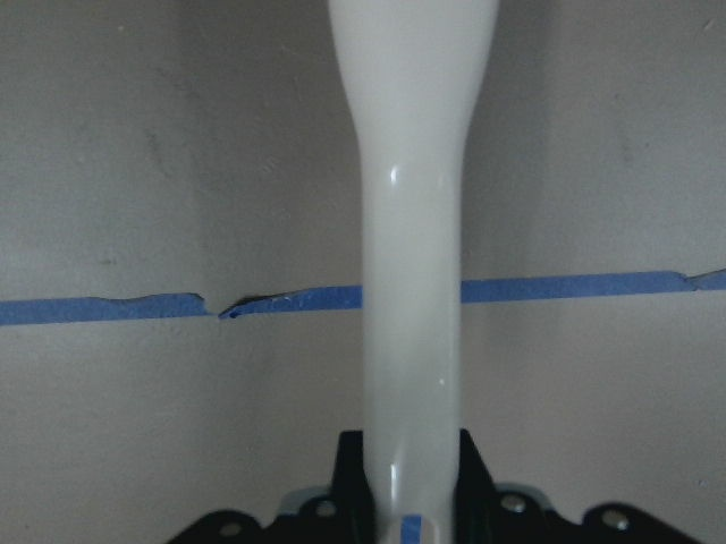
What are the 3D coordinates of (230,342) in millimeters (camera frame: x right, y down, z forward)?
(-55, 29, 206)

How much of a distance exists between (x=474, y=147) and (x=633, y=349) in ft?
0.386

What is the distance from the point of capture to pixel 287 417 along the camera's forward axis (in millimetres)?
223

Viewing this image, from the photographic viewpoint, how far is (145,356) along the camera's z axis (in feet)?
0.671

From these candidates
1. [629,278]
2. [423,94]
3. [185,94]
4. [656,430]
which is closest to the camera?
[423,94]

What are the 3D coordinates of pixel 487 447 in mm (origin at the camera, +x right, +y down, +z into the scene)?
(54, 82, 240)

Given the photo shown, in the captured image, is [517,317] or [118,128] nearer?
[118,128]

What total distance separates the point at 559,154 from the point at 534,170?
0.010 meters

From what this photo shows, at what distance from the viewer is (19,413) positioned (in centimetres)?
20.9

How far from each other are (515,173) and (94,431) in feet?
0.645

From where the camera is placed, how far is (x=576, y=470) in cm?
25.3

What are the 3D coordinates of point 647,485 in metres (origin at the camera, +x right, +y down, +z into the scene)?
(0.139, 0.109, 0.262)

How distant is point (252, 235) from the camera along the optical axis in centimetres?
18.8

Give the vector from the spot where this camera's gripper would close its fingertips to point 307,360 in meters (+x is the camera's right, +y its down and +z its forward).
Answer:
(-0.036, -0.023, 0.053)

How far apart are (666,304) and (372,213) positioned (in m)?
0.158

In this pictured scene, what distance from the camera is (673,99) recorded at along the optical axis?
0.183 m

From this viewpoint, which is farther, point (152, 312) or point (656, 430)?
point (656, 430)

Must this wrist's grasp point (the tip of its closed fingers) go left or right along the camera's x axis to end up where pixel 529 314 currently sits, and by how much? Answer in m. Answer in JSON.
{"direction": "right", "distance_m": 0.054}

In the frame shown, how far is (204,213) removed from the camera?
184mm

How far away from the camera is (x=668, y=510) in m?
0.272

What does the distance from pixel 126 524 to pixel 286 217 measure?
166 mm

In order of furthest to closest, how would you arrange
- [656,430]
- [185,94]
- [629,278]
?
1. [656,430]
2. [629,278]
3. [185,94]

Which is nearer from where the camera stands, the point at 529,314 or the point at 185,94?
the point at 185,94

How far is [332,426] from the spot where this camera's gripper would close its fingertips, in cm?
7.4

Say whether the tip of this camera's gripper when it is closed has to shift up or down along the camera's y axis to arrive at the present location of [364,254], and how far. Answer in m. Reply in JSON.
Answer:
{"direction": "up", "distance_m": 0.063}

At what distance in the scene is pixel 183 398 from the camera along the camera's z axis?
0.214m

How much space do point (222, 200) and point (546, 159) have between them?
0.115 m
